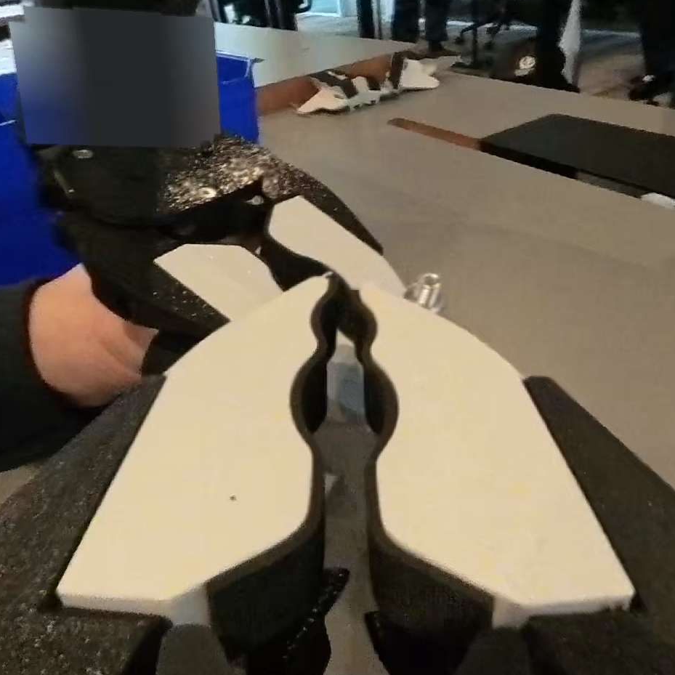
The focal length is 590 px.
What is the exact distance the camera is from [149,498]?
74 mm

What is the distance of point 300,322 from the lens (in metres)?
0.109

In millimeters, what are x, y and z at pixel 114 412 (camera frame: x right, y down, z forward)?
(-33, 11, 88)

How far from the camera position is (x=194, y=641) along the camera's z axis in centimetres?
5.9

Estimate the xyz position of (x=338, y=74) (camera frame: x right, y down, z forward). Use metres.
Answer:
(0.001, -0.304, 0.670)

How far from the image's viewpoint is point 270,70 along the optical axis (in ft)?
2.431

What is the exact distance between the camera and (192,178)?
19.8 centimetres

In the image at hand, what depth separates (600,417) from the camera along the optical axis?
0.226 meters

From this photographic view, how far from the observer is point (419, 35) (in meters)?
3.660

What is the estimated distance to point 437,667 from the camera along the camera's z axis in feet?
0.524

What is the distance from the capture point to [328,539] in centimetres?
19.8
